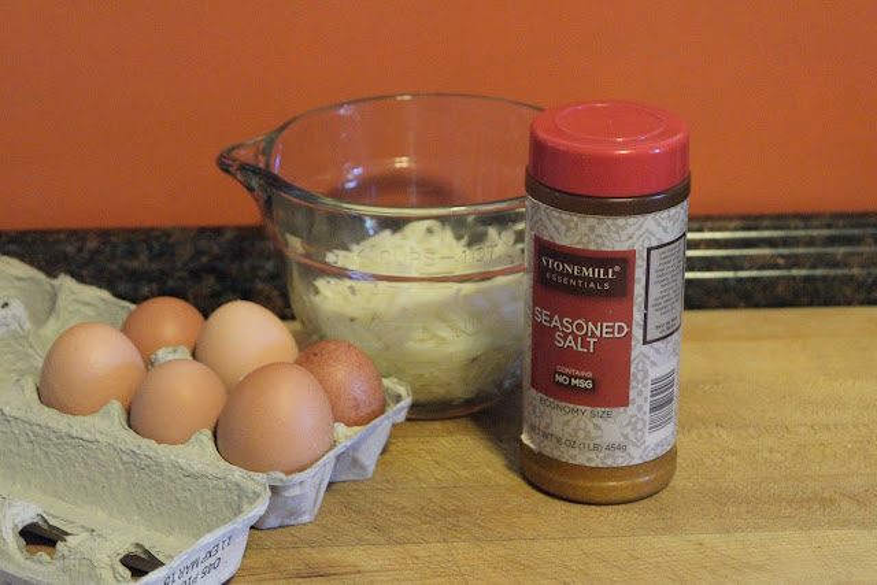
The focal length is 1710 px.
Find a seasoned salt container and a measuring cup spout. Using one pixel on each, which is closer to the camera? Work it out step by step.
Seasoned salt container: at (603, 299), depth ≈ 72.9 cm
Measuring cup spout: at (247, 165), depth ≈ 81.6 cm
Comparison: 72.9 < 81.6
Closer: seasoned salt container
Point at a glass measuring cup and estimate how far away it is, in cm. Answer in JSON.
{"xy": [404, 236], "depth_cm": 80.7}
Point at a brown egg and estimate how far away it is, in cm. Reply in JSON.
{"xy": [276, 421], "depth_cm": 73.2}
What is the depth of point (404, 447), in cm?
82.6
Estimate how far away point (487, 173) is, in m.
0.914
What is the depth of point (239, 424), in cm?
73.5
